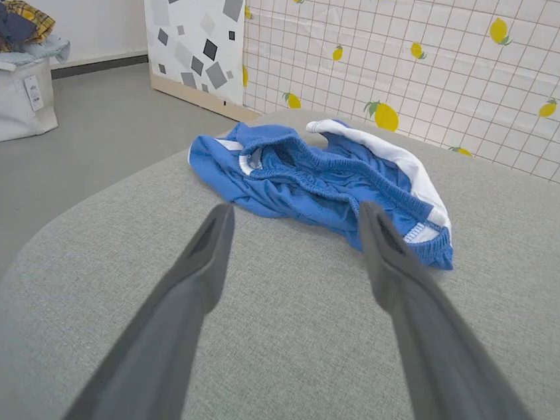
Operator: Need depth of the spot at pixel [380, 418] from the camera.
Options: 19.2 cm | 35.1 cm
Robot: 19.2 cm
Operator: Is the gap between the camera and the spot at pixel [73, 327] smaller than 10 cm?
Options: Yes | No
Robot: No
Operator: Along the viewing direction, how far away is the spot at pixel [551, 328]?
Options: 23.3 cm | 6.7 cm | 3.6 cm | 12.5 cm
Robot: 23.3 cm
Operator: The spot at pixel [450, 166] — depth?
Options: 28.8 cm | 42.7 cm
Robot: 42.7 cm
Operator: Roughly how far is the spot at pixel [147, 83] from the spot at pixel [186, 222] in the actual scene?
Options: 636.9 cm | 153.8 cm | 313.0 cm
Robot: 153.8 cm
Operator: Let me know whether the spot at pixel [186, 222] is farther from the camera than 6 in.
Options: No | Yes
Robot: Yes
